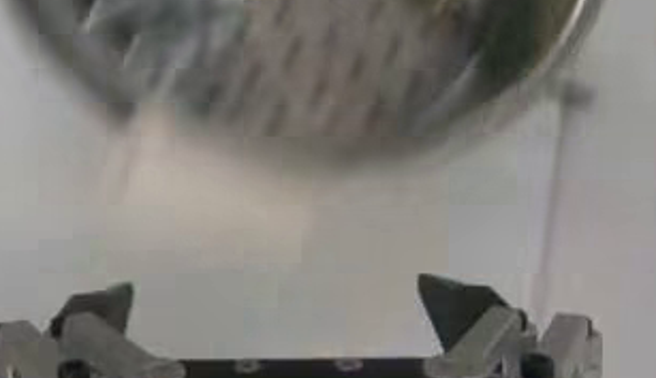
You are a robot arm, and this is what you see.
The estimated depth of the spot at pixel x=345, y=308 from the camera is 51.2 cm.
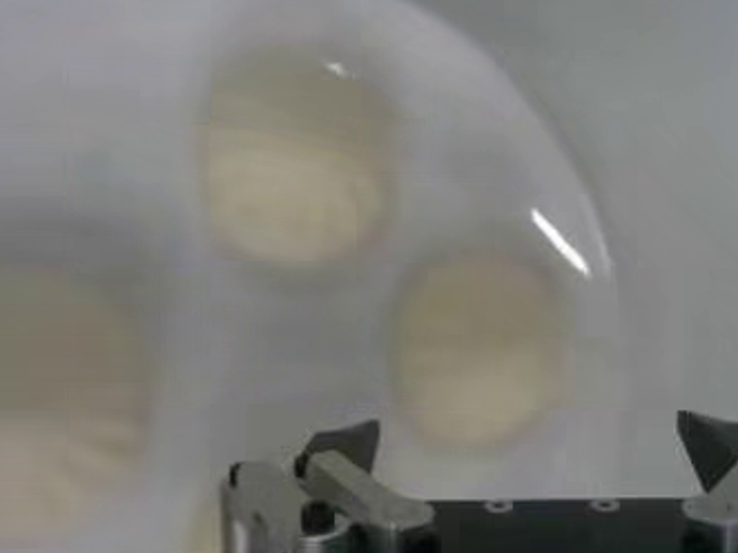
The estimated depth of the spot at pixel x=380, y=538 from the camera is 15.0 cm.
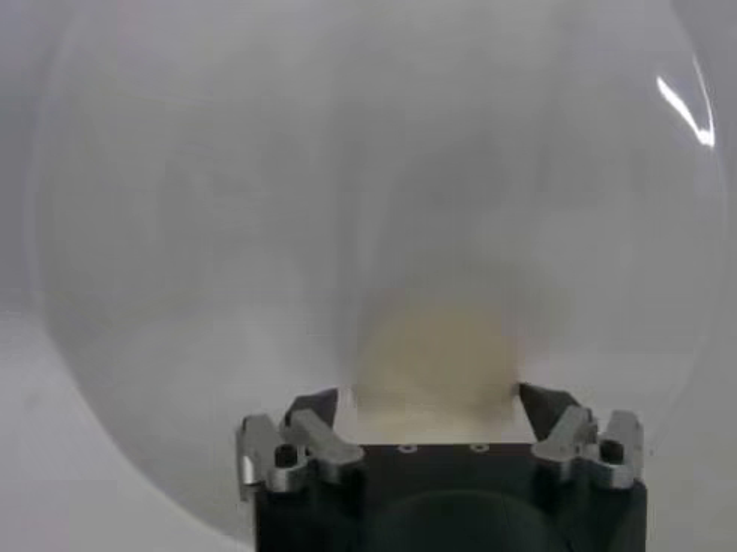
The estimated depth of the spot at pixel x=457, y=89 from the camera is 22.9 cm.
